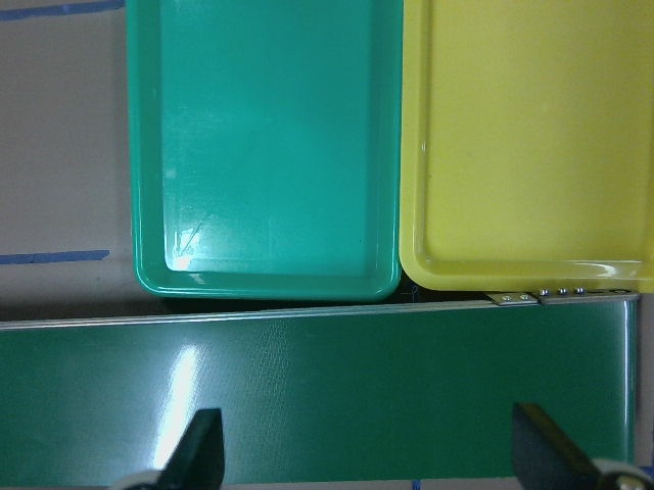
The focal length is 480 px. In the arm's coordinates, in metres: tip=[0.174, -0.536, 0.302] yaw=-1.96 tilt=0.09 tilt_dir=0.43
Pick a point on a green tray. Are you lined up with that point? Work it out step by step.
Green tray: pixel (264, 101)
Going straight down, the gripper lands at: (363, 291)
Offset right in the image ≈ -0.091 m
Offset up in the image ≈ 0.180 m
Image right, in the arm's axes = (cos(yaw), sin(yaw)) = (cos(-1.96), sin(-1.96)) = (-0.379, -0.925)
Image up, in the arm's axes = (-sin(yaw), cos(yaw)) = (0.925, -0.379)
Move = offset right · image right + offset up · image up = -0.091 · (-0.379, -0.925) + 0.180 · (0.925, -0.379) = (0.201, 0.016) m
Goal = tip + move = (0.174, -0.536) + (0.201, 0.016) = (0.375, -0.520) m
Distance to move = √(0.201² + 0.016²) = 0.202 m
Lined up (within 0.02 m)? 0.202 ≥ 0.02, so no
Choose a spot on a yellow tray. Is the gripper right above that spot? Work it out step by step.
Yellow tray: pixel (527, 188)
Going straight down, the gripper lands at: (363, 291)
Offset right in the image ≈ 0.155 m
Offset up in the image ≈ 0.093 m
Image right, in the arm's axes = (cos(yaw), sin(yaw)) = (cos(-1.96), sin(-1.96)) = (-0.379, -0.925)
Image up, in the arm's axes = (-sin(yaw), cos(yaw)) = (0.925, -0.379)
Move = offset right · image right + offset up · image up = 0.155 · (-0.379, -0.925) + 0.093 · (0.925, -0.379) = (0.027, -0.179) m
Goal = tip + move = (0.174, -0.536) + (0.027, -0.179) = (0.201, -0.715) m
Distance to move = √(0.027² + (-0.179)²) = 0.181 m
Lined up (within 0.02 m)? 0.181 ≥ 0.02, so no
